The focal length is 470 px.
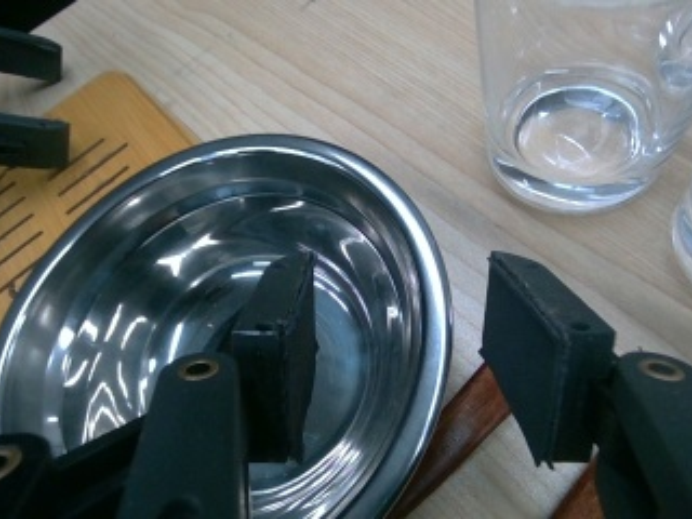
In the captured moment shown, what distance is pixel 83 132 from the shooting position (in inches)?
9.79

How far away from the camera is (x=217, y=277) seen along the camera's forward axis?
17.4cm

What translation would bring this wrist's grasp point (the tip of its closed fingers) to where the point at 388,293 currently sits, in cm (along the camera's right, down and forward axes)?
(0.1, 0.4, 3.5)

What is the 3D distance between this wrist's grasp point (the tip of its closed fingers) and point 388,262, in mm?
32

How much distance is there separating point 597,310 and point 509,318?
0.077 m

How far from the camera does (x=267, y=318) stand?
7.5 centimetres

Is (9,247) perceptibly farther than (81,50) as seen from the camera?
No

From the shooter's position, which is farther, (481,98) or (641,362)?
(481,98)

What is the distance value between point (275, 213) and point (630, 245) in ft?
0.398

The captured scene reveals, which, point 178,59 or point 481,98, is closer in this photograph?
point 481,98

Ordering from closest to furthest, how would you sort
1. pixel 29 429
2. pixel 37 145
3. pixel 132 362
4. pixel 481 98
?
pixel 29 429 → pixel 132 362 → pixel 481 98 → pixel 37 145

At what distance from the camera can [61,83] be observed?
0.293 m

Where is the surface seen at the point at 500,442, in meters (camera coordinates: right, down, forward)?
(0.046, 0.054, 0.136)

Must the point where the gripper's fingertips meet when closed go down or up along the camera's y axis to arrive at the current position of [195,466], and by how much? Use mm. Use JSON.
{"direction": "down", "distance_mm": 16}

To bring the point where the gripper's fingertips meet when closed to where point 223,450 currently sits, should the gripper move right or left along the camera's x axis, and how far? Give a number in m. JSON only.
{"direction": "left", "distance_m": 0.027}

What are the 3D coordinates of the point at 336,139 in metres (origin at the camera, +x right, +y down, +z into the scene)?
(-0.004, -0.054, 0.211)

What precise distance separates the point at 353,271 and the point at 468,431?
6.3 centimetres

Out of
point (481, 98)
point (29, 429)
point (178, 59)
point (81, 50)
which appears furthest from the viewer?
point (81, 50)

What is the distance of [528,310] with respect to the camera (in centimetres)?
8.0

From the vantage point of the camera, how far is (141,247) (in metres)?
0.166

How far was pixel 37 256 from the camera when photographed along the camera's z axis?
213 mm

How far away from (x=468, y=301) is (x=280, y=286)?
91 millimetres

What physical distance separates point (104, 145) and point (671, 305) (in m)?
0.253

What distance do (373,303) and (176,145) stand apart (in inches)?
5.18

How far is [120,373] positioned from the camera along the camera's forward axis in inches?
6.32

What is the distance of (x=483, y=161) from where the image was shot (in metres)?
0.185

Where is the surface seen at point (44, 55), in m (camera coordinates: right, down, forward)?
(-0.178, -0.121, 0.282)
